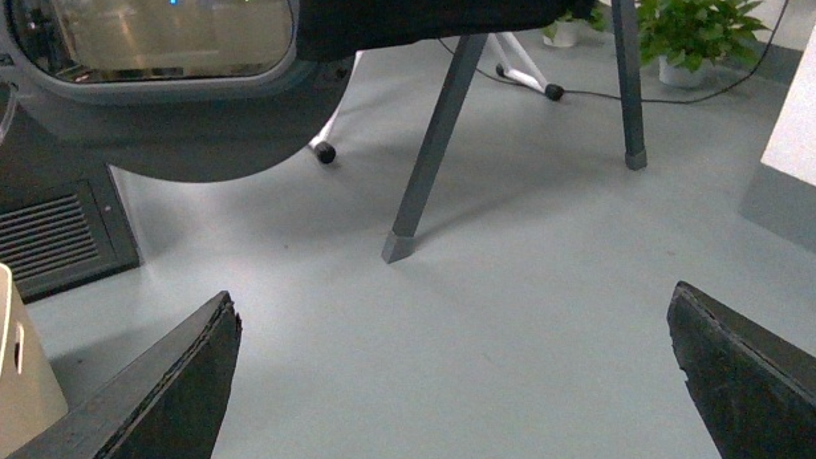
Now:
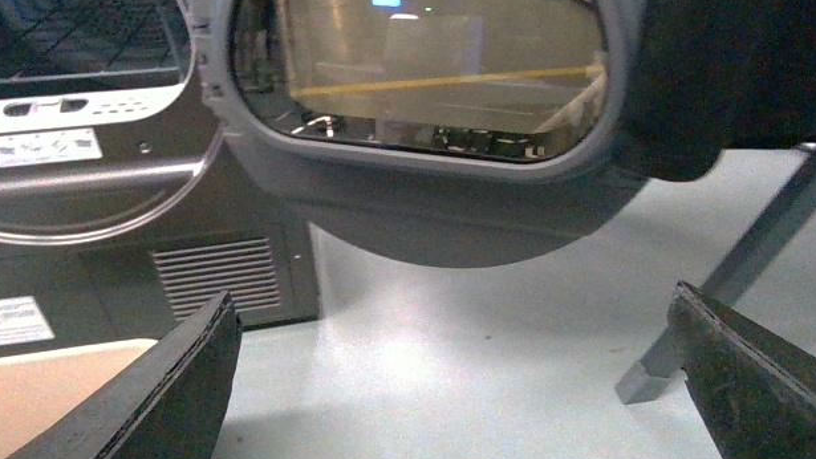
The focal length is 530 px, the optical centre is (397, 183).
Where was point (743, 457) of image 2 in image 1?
on the gripper
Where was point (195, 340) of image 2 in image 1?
on the gripper
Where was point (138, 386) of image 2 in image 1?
on the gripper
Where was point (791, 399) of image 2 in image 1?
on the gripper
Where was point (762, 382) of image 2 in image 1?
on the gripper
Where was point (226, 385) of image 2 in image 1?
on the gripper
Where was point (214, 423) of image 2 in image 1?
on the gripper
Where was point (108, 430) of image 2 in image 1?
on the gripper
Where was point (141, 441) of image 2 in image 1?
on the gripper
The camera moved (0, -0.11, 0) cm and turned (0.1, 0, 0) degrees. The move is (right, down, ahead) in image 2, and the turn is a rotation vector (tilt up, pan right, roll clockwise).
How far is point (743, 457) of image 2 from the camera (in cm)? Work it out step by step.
Match in image 1: it moves with the camera, so can't triangulate
Depth ≈ 8.1 cm
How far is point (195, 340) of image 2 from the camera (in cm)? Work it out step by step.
Match in image 1: it moves with the camera, so can't triangulate
Depth ≈ 8.3 cm
